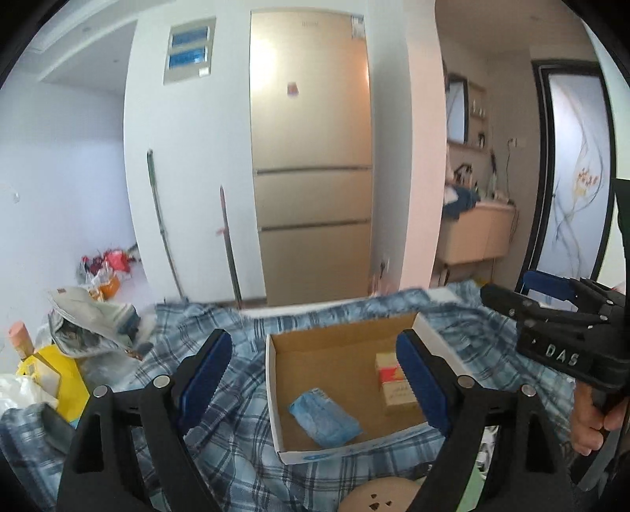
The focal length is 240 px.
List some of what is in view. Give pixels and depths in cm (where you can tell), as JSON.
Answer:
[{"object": "blue plaid cloth", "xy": [236, 414], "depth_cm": 24.1}, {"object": "fridge", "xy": [311, 158], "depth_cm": 93.7}, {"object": "yellow box", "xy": [72, 388]}, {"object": "blue tissue pack", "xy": [325, 418], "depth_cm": 21.6}, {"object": "shallow cardboard box", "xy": [271, 378], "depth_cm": 26.3}, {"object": "gold-and-red cigarette pack", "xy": [390, 380], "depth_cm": 26.6}]

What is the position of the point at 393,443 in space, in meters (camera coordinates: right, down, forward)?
(0.085, 0.192, 0.200)

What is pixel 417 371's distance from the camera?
0.090m

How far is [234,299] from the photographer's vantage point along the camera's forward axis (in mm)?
1695

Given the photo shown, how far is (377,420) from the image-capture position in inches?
9.21

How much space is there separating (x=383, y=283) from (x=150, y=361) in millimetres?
1470

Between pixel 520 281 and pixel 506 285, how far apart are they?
6.20 inches

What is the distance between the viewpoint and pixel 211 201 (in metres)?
1.395

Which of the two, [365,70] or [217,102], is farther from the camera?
[217,102]

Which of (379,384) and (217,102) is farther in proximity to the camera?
(217,102)

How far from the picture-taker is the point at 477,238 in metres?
1.352

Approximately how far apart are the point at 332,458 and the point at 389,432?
0.235ft

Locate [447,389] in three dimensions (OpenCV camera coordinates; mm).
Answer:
(48, 45, 69)

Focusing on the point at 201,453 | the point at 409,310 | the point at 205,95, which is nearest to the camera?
the point at 201,453

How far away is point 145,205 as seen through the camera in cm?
129.5

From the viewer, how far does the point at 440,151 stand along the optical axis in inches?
42.57

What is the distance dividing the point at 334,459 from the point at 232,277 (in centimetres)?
119.1

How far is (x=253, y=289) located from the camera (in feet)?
5.553
